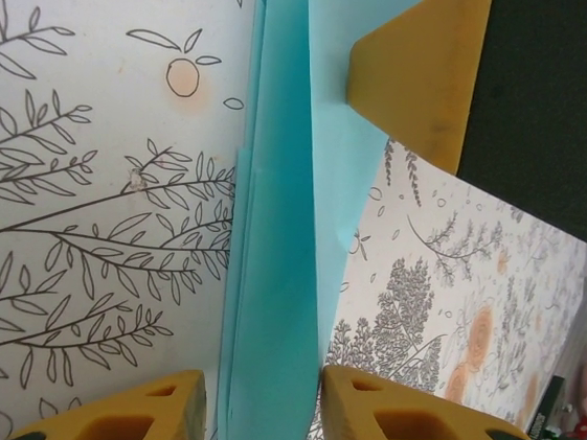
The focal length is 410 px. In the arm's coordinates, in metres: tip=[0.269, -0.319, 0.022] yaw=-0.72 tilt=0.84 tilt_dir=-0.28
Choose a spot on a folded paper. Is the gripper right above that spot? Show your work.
Folded paper: pixel (280, 298)
Going straight down, the gripper lands at: (224, 369)
Error right in the picture ≈ 0.017 m
Error up in the picture ≈ 0.015 m
Picture right, in the arm's axes = (cos(yaw), sin(yaw)) = (cos(-0.72), sin(-0.72)) = (0.752, -0.659)
Picture up, in the arm's axes = (-sin(yaw), cos(yaw)) = (0.659, 0.752)
Move = error right × picture right + error up × picture up = 0.017 × (0.752, -0.659) + 0.015 × (0.659, 0.752) = (0.023, 0.000) m
Target = tip + move = (0.269, -0.319) + (0.023, 0.000) = (0.292, -0.319) m
Length of the move = √(0.023² + 0.000²) = 0.023 m
Lined up (within 0.02 m)? 0.023 ≥ 0.02, so no
